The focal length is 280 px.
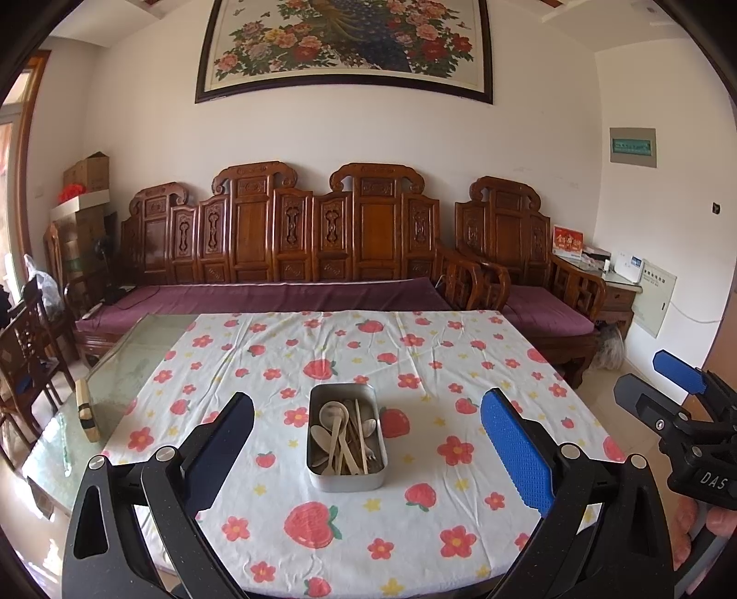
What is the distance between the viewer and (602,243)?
1.55 meters

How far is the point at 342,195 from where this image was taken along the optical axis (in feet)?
4.74

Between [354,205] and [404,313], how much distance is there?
2.617 ft

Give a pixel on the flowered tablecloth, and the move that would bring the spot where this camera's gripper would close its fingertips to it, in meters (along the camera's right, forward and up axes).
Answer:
(415, 360), offset (0.120, 0.577, -0.083)

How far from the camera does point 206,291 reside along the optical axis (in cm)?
134.6

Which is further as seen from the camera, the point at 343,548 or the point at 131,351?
the point at 131,351

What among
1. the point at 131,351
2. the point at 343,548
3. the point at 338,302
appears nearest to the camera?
the point at 343,548

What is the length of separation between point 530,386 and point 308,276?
123.2cm

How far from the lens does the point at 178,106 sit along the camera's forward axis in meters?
1.12

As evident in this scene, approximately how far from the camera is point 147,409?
0.47 m

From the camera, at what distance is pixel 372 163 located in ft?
4.56

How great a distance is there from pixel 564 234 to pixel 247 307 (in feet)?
6.48

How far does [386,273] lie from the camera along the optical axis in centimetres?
155.1

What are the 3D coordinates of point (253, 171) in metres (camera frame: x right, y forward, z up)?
(-0.641, 1.352, 0.795)

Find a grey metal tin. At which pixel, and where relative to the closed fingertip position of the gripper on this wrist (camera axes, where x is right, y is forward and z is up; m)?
(347,479), offset (-0.030, 0.227, -0.204)

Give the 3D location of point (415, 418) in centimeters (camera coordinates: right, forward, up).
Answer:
(9.3, 53.1, -20.7)

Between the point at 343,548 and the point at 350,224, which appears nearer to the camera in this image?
the point at 343,548

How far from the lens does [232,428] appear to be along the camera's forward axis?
9.3 cm

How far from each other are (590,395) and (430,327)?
125.8 centimetres

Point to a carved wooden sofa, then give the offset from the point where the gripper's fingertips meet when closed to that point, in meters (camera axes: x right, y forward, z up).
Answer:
[286,258], offset (-0.449, 1.362, 0.336)

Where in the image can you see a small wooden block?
(88, 410)
